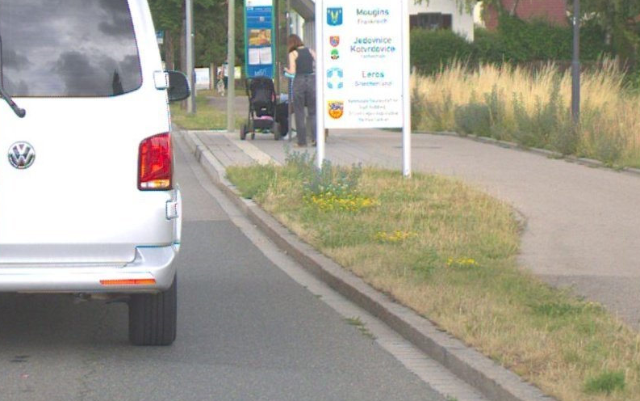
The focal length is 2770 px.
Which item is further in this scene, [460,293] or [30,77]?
[460,293]

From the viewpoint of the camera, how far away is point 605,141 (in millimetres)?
38417

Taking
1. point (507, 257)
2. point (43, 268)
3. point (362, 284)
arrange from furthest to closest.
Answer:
point (507, 257), point (362, 284), point (43, 268)

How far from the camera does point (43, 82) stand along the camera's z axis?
13.2 m

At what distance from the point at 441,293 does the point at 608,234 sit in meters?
6.47

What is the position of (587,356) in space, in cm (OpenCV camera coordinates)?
(125, 72, 1307)

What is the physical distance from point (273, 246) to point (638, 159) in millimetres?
14438

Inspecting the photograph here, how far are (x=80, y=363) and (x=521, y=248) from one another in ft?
22.9

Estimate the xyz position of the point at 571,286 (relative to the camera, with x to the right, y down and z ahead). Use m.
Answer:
(1.60, 0.54, 17.79)

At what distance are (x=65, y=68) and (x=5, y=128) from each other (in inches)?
16.3

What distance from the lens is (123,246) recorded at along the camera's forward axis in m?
13.3

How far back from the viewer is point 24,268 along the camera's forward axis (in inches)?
522

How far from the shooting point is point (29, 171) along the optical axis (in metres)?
13.3

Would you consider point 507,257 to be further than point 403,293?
Yes

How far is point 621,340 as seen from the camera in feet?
45.7

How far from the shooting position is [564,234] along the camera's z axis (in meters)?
22.6

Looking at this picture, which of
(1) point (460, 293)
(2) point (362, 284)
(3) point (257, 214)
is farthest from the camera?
(3) point (257, 214)

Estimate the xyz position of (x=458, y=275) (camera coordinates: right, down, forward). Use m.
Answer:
(0.88, 0.47, 17.63)

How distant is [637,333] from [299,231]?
850 centimetres

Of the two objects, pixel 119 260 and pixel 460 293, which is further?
pixel 460 293

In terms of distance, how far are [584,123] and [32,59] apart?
2838 cm

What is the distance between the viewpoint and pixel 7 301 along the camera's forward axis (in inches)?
522

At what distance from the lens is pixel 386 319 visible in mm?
16178
